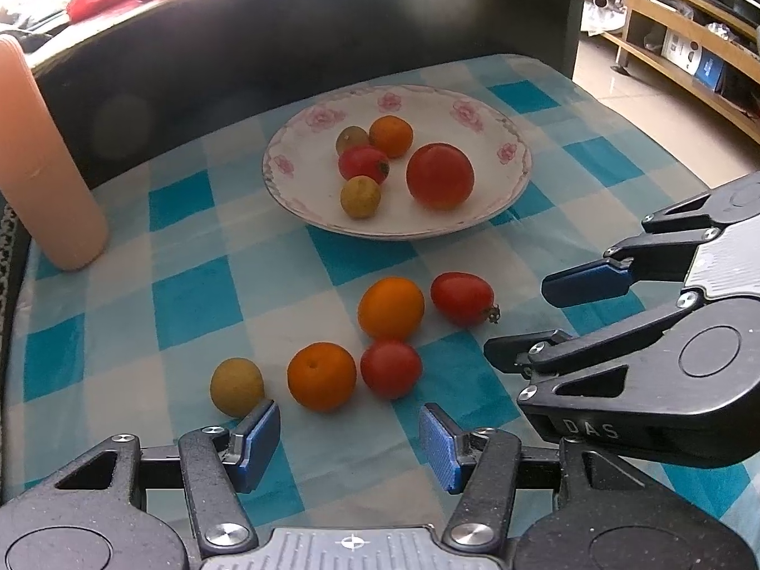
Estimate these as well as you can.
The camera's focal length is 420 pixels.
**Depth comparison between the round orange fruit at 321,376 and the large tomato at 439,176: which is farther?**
The large tomato

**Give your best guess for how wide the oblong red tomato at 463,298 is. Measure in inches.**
1.3 in

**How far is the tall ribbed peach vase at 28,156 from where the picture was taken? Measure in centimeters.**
19.1 cm

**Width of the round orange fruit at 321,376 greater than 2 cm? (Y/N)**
Y

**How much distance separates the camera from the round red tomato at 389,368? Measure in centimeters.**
18.8 cm

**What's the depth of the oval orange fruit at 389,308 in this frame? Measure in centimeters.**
20.0 cm

